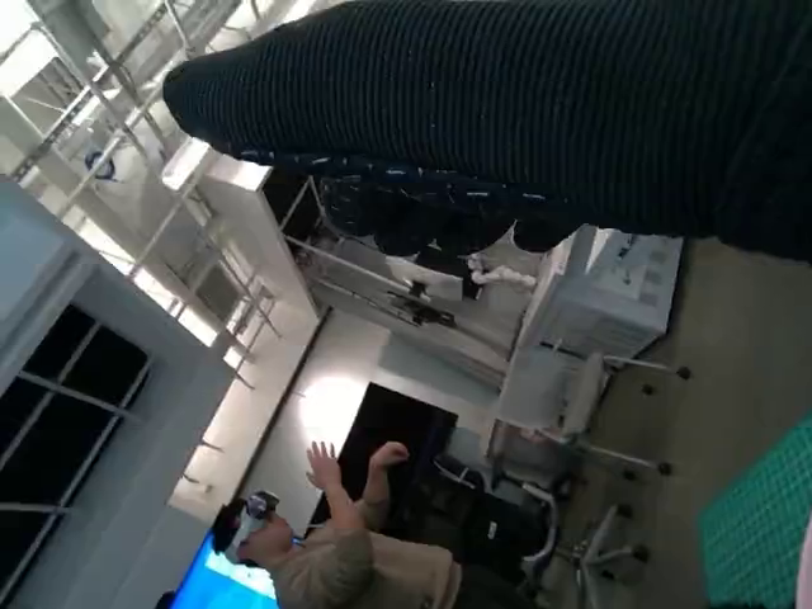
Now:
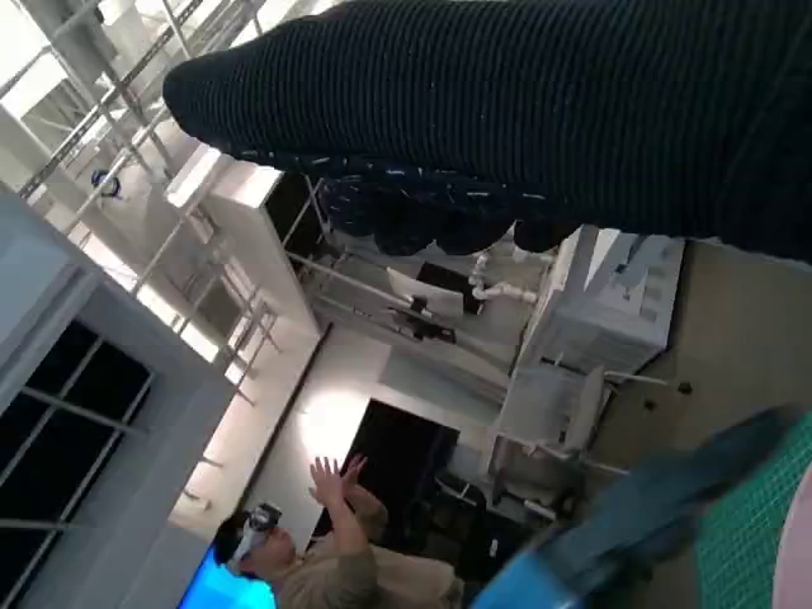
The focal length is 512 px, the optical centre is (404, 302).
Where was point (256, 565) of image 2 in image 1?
[254, 552]
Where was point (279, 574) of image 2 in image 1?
[277, 560]
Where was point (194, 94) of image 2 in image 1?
on the gripper
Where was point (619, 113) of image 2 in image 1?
on the gripper
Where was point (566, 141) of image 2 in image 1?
on the gripper
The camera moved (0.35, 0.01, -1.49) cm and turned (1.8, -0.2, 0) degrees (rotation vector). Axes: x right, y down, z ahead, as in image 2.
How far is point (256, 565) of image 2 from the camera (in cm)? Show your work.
In image 1: (254, 552)
Lens distortion: small
Without the rotation = (254, 552) rotated by (-1.8, 0.2, 0) degrees = (254, 572)
Shift in y = 572 - 565 = 7 px, too small to triangulate
Depth ≈ 139.5 cm
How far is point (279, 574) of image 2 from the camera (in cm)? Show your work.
In image 1: (277, 560)
Lens distortion: small
Without the rotation = (277, 560) rotated by (-1.8, 0.2, 0) degrees = (277, 580)
Shift in y = 580 - 574 = 6 px, too small to triangulate
Depth ≈ 138.6 cm
